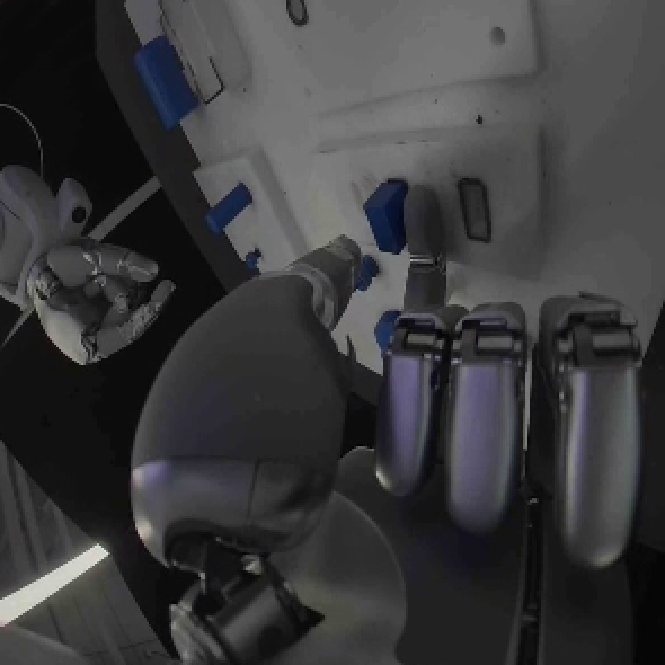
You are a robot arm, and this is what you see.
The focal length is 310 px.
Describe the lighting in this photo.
The photo is dim and underexposed, with dark shadows around the edges.
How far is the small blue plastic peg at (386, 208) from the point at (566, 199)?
0.072 meters.
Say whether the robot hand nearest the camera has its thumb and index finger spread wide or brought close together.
The thumb and index finger are brought fairly close together, with a small gap between them.
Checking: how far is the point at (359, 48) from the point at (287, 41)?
0.043 meters.
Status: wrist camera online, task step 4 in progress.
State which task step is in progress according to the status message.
Task step 4 is in progress.
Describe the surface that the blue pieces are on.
The blue pieces are on a pale, whitish surface with raised panels that have slots and holes in them.
